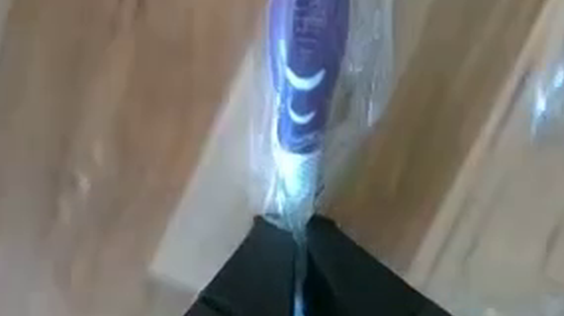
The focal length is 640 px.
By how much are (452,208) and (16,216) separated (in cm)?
6.1

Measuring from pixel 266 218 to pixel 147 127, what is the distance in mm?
21

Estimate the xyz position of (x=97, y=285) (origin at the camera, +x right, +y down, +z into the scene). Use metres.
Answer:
(-0.025, 0.018, 0.087)

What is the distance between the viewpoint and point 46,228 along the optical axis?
0.277 ft

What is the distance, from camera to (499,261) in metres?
0.098

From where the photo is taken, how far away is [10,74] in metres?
0.080

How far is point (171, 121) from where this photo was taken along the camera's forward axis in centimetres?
8.3

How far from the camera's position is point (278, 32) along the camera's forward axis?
8.5 cm

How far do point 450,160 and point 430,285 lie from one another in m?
0.019

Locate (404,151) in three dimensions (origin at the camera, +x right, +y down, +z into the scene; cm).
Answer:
(1.7, -0.1, 9.2)

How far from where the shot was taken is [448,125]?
0.091m

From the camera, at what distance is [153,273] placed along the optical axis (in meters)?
0.087

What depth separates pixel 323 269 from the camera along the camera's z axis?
0.279ft

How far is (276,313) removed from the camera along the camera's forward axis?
72 millimetres

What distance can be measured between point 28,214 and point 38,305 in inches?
0.52

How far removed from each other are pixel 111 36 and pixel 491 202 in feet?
0.190

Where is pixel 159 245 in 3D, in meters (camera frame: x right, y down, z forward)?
(-0.017, 0.012, 0.086)
